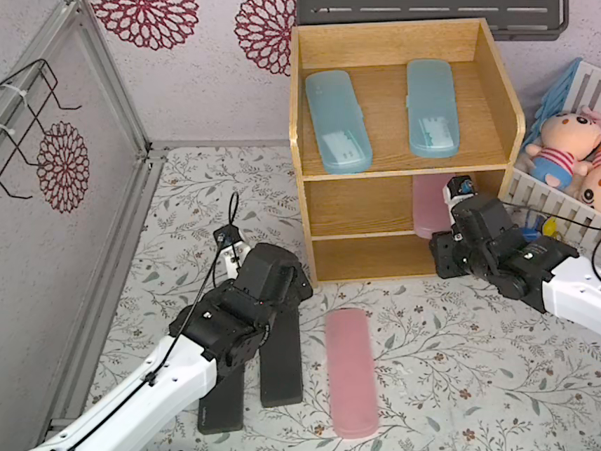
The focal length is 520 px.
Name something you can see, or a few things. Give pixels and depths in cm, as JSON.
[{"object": "wooden three-tier shelf", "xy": [376, 109], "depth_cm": 84.0}, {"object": "pink plush pig doll", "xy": [567, 139], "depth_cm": 105.0}]
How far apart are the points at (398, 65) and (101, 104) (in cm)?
67.7
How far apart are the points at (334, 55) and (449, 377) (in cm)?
58.1
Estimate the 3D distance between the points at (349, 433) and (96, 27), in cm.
89.3
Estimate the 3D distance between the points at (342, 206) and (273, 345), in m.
0.272
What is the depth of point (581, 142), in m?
1.045
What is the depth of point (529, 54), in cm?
111.5
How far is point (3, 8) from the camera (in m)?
0.815
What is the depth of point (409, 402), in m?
0.862
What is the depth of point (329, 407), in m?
0.861
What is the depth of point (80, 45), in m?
1.035
